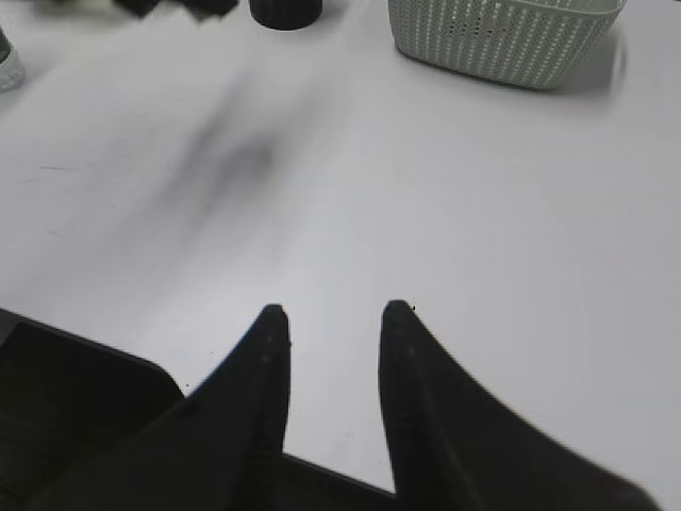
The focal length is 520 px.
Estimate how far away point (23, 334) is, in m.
0.339
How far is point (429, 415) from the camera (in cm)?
7.6
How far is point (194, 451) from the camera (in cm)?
6.5
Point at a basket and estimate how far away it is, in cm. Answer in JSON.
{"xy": [500, 37], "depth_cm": 43.5}
